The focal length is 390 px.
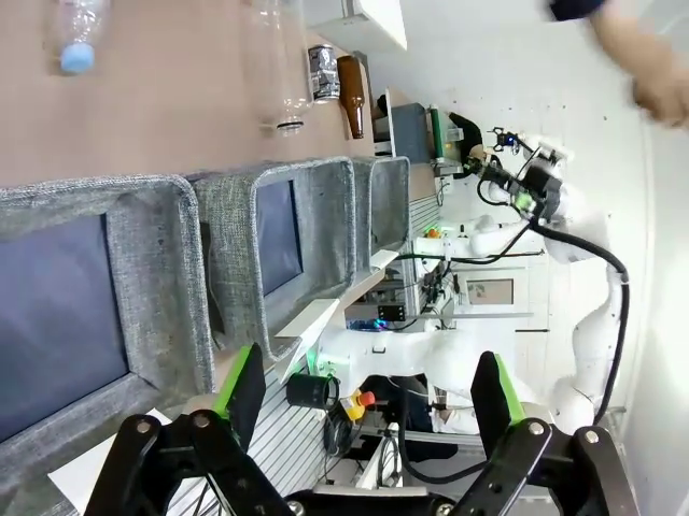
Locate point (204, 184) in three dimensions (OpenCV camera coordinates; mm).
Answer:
(-149, -84, 392)

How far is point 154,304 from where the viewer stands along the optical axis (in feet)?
1.149

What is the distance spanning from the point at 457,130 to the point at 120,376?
224.9 centimetres

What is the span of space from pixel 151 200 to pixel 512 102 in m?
3.457

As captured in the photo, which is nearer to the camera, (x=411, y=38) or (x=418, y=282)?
(x=418, y=282)

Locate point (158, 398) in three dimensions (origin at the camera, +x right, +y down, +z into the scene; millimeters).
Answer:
(-193, 140, 358)

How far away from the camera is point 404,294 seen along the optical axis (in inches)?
81.10

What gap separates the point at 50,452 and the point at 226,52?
528 millimetres

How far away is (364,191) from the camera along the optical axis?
70.0 centimetres

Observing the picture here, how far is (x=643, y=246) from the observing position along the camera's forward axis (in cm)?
279.3

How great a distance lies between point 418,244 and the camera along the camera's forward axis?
205.8 cm

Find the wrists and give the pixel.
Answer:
[622, 48]

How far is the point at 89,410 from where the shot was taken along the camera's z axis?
11.39 inches

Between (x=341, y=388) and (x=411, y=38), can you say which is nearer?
(x=341, y=388)

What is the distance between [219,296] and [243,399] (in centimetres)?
31.3

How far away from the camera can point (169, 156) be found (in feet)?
1.324

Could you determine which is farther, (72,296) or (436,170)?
(436,170)

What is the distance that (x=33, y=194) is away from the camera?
17.0cm
